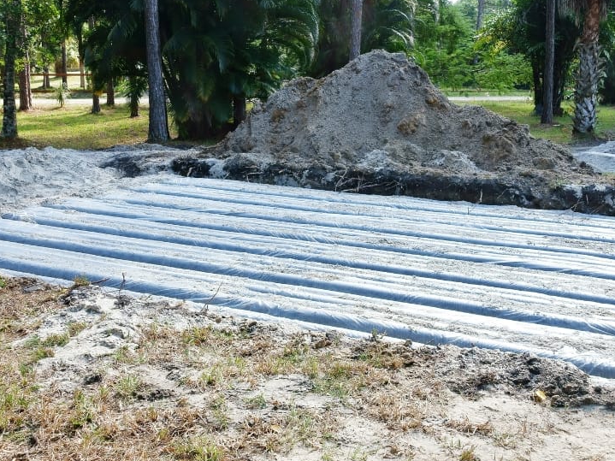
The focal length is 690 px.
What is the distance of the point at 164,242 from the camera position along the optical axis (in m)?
6.01

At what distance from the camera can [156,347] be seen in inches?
152

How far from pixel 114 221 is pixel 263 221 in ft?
4.68

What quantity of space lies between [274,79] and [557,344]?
43.4 ft

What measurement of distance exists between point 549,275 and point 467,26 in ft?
91.5

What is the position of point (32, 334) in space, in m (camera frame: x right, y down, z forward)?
(-1.59, 0.60, 4.07)

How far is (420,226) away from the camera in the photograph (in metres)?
6.53

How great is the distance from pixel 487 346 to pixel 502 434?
2.93ft

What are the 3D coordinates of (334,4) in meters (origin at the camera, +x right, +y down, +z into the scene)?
(0.84, -6.86, 20.77)

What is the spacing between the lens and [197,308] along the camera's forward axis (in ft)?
14.7

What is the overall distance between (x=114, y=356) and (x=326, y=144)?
725 centimetres

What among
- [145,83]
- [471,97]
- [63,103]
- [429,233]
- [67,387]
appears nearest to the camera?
[67,387]

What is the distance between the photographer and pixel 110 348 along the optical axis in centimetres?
387

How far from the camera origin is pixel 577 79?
58.6 feet

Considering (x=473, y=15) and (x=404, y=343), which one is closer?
(x=404, y=343)

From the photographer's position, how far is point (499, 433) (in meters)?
2.96

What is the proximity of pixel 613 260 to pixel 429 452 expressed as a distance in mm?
3272

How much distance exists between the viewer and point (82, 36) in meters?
16.6

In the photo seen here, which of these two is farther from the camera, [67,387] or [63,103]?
[63,103]

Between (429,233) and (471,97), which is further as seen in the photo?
(471,97)

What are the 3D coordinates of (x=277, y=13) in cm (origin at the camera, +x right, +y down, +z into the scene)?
(-68, -496, 1567)

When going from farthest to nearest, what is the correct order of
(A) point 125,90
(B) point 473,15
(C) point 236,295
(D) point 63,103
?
(B) point 473,15 → (D) point 63,103 → (A) point 125,90 → (C) point 236,295

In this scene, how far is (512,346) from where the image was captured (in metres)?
3.80
